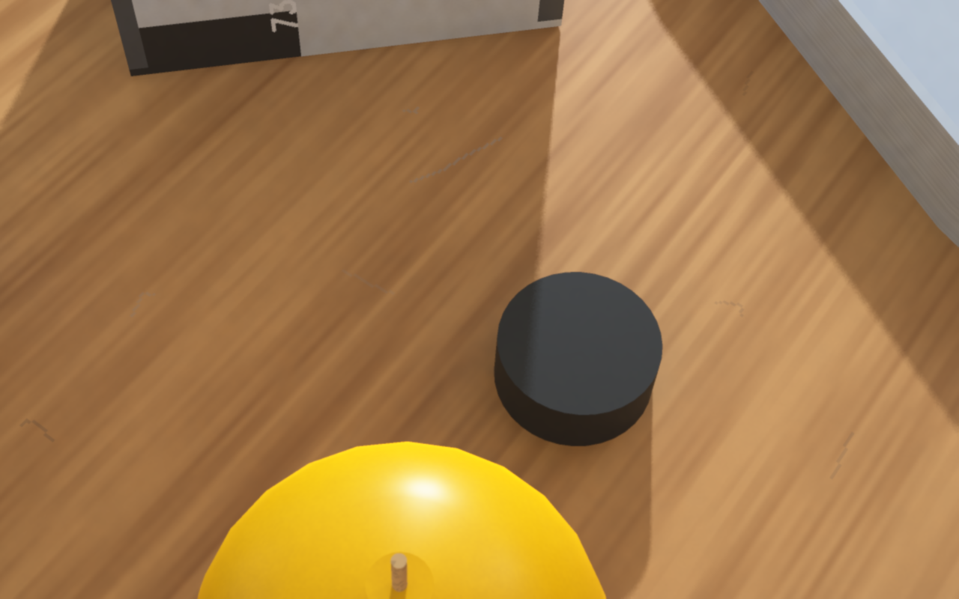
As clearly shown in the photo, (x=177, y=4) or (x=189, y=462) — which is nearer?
(x=189, y=462)

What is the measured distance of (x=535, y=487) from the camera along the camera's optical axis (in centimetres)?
31.1

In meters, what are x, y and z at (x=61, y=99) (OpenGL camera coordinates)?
(-0.110, 0.053, -0.366)

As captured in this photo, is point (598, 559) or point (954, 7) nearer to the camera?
point (598, 559)

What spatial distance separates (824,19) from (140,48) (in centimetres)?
18.0

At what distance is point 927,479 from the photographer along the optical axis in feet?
1.036

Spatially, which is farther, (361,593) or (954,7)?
(954,7)

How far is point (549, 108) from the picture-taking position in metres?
0.370

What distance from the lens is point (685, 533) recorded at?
0.307 metres

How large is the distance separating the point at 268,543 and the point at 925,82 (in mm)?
234

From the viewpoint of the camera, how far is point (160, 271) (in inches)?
13.31

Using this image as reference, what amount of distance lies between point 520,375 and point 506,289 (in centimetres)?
3.7

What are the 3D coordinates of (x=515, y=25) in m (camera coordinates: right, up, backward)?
(0.010, 0.075, -0.381)

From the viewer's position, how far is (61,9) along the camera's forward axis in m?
0.383

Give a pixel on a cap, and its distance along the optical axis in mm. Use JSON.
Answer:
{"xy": [577, 358], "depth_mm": 311}

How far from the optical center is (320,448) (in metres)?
0.314

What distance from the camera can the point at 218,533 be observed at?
11.91 inches

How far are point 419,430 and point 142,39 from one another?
129 millimetres
